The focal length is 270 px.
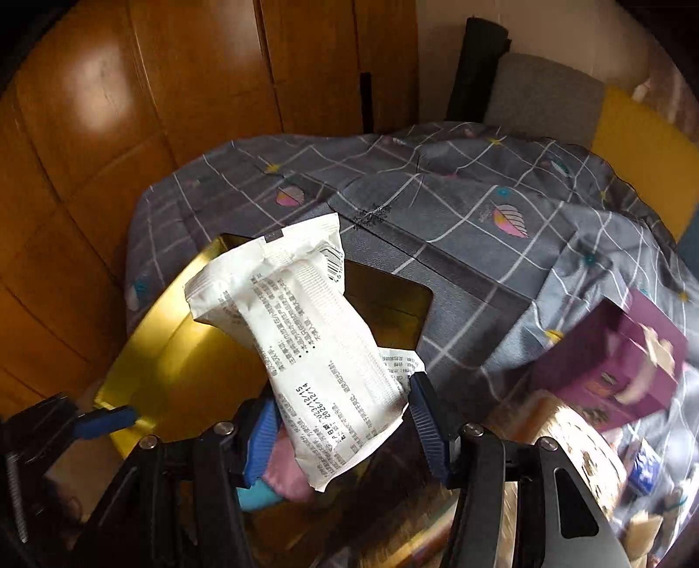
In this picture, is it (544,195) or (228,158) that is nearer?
(544,195)

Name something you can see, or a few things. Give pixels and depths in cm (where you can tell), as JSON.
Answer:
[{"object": "white printed packet", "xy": [306, 350], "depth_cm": 10.4}, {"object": "purple box", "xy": [621, 363]}, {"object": "tray", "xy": [144, 341], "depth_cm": 24.8}, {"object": "teddy", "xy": [280, 481], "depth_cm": 15.9}]

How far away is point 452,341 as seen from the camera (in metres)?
0.253

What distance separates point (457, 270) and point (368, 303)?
118mm

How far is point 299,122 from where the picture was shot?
0.817 meters

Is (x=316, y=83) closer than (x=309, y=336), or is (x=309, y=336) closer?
(x=309, y=336)

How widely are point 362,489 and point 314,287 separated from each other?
0.571 feet

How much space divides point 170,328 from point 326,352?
27.8cm

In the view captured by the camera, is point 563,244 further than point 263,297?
Yes

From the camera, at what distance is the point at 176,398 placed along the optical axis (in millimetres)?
244

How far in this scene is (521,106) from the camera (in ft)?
1.743

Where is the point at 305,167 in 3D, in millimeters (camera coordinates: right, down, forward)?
(-89, -291, 509)

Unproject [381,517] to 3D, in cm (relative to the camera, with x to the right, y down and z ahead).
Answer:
(2.7, 17.2, 16.6)

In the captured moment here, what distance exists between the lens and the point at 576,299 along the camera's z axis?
268 millimetres

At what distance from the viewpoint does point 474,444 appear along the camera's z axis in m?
0.066

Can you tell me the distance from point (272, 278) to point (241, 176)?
54.4cm

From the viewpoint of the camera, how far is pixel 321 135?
910 millimetres

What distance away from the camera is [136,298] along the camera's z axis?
0.338m
